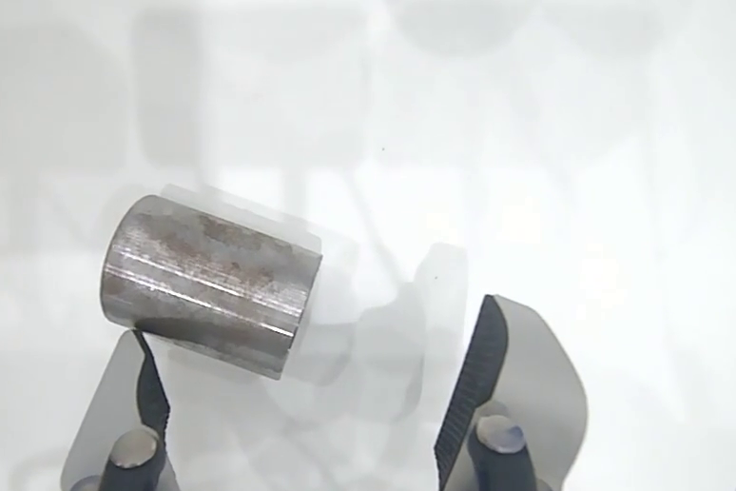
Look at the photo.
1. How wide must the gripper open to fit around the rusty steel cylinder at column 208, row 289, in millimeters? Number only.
35
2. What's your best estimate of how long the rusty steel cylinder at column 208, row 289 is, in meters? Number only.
0.052
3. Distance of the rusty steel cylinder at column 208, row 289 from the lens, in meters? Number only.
0.117
